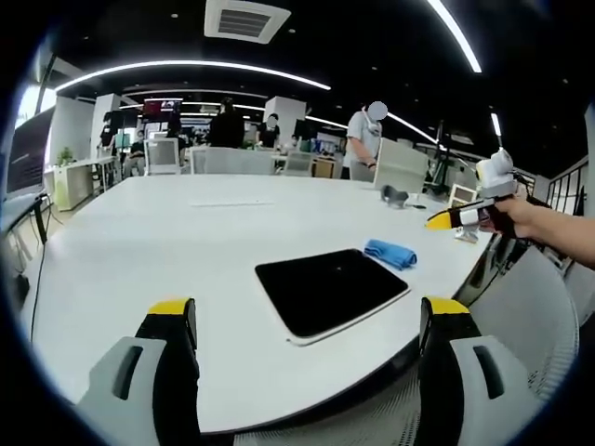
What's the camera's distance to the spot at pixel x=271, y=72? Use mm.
Around 3869 mm.
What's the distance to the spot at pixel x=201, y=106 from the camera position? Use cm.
Around 457.0 cm.
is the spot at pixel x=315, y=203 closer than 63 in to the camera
Yes.
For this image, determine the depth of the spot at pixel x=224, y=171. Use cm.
Around 117.4 cm.
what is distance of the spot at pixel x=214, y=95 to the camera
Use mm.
Around 4570 mm.
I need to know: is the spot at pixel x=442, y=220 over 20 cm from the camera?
Yes.
